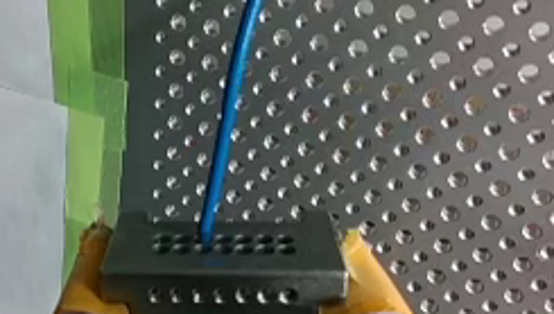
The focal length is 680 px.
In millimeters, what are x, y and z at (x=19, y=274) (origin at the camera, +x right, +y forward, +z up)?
(-191, 491, -87)

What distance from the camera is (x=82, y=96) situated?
0.410 m

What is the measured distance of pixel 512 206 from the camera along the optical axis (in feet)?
1.188

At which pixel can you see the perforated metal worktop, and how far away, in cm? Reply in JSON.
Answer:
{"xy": [523, 96], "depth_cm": 33.8}

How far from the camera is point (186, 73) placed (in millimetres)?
383

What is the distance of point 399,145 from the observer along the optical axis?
36.7 cm

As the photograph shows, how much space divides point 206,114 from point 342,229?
4.02 inches

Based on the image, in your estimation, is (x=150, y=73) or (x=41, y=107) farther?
(x=41, y=107)

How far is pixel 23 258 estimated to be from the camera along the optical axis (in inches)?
19.00

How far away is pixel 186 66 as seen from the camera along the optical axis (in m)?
0.382

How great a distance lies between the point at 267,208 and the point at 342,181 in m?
0.049

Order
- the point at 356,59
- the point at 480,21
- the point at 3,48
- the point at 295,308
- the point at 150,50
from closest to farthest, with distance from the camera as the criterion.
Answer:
the point at 295,308, the point at 480,21, the point at 356,59, the point at 150,50, the point at 3,48

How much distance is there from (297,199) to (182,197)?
0.074 m

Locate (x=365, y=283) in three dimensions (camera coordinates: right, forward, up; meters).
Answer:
(0.015, 0.120, -0.022)

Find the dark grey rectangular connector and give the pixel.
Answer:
[224,251]

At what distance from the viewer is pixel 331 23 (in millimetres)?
350

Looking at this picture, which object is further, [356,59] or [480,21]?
[356,59]

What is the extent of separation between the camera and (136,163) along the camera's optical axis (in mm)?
417

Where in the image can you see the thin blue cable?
[243,62]

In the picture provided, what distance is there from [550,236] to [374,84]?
117mm
